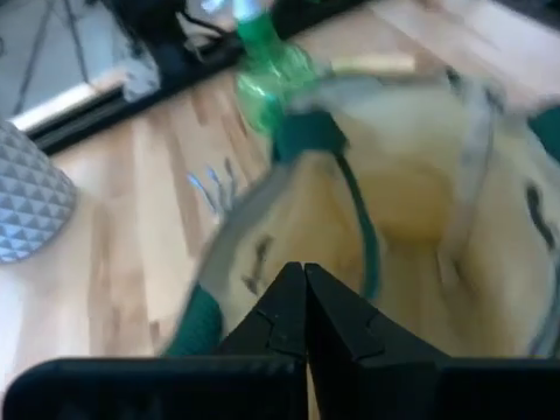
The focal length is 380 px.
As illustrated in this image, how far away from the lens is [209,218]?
0.357 m

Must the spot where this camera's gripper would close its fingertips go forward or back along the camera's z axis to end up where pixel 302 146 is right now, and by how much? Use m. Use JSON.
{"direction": "forward", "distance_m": 0.059}

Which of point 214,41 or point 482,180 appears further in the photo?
point 214,41

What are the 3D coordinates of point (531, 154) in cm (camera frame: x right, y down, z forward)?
(8.7, -1.9, 13.2)

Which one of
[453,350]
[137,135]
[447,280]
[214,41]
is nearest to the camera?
[453,350]

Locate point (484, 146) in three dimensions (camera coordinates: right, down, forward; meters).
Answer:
(0.084, -0.026, 0.156)

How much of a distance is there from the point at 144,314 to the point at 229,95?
0.949 ft

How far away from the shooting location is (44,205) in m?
0.392

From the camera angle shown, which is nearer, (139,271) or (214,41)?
(139,271)

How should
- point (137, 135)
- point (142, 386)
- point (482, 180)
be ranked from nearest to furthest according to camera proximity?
point (142, 386)
point (482, 180)
point (137, 135)

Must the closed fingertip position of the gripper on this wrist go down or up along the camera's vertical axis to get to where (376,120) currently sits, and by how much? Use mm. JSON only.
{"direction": "up", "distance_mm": 62}

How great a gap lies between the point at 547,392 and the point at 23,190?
1.442ft

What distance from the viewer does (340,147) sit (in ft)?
0.579

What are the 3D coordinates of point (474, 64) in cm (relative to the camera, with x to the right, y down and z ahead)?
(19.1, -14.3, 37.6)

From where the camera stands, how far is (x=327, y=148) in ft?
0.565

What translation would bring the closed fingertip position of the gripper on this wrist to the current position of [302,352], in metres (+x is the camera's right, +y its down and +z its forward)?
(-0.003, 0.003, -0.048)

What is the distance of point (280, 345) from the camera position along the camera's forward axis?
0.202 ft

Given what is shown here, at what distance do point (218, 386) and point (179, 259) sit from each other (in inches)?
12.40

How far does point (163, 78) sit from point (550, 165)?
1.571 feet

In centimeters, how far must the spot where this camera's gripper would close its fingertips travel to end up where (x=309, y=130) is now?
8.5

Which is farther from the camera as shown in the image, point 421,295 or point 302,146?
point 421,295

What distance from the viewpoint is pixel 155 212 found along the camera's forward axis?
1.259 feet

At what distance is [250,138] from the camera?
1.351ft

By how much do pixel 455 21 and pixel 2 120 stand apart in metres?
0.492

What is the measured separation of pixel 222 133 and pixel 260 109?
67 mm

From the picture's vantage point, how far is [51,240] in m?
0.407

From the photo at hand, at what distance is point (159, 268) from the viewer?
0.338 metres
